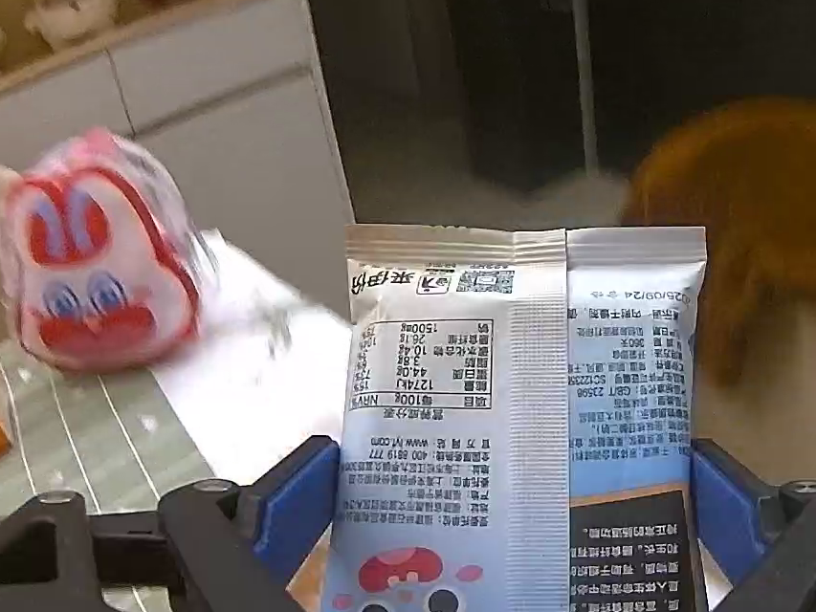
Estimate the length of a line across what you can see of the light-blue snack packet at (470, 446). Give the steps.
Actual span: about 6.6 cm
Edge pixels: (341, 445), (690, 449)
Span in pixels = sqrt((690 - 341)^2 + (449 - 445)^2) = 349 px
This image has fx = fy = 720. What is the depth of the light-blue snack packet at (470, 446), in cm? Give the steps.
Distance = focal length * actual span / span in pixels = 720 * 6.6 / 349 = 13.6 cm
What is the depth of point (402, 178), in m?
2.808
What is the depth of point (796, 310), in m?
0.614
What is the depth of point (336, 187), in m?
1.654
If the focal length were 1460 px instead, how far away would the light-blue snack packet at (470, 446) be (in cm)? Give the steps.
Distance = focal length * actual span / span in pixels = 1460 * 6.6 / 349 = 27.6 cm
